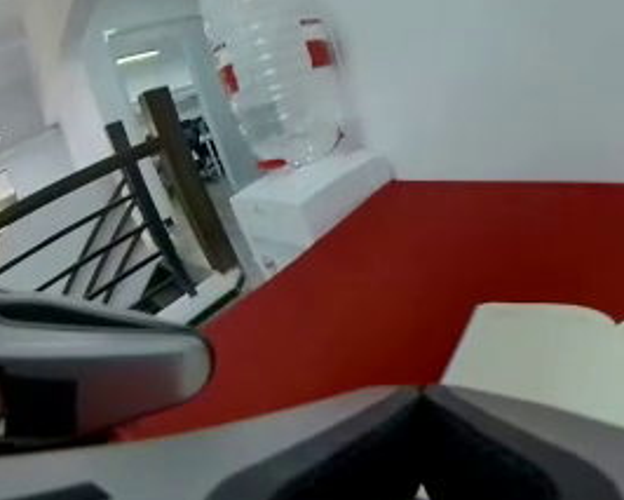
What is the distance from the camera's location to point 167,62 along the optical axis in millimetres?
4273

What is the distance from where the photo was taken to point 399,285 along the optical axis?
0.478m

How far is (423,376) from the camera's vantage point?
1.096ft

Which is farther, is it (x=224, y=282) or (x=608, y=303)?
(x=224, y=282)

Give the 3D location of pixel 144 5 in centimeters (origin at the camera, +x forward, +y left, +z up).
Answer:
(368.1, 215.0, 276.3)

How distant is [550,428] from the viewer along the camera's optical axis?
2.51 inches

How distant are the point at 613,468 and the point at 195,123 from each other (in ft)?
17.235

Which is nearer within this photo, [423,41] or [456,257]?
[456,257]

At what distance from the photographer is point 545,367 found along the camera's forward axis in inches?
10.55

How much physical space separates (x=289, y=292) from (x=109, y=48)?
4.380m

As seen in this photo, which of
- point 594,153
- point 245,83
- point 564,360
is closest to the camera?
point 564,360

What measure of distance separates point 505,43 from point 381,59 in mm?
280

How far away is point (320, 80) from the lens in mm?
723

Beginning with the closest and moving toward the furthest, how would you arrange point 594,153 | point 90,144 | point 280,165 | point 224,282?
1. point 594,153
2. point 280,165
3. point 224,282
4. point 90,144

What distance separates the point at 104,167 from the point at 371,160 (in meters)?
1.610

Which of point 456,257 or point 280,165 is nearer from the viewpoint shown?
point 456,257

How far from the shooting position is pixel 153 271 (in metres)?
2.717

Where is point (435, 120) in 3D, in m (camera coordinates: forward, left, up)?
(0.679, -0.250, 0.272)

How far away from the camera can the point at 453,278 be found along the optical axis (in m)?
0.444

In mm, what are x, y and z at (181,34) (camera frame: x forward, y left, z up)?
(4034, 1745, 2587)

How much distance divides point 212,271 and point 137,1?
3549 mm

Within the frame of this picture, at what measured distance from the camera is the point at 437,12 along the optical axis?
551 mm

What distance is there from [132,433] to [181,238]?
3.131 m
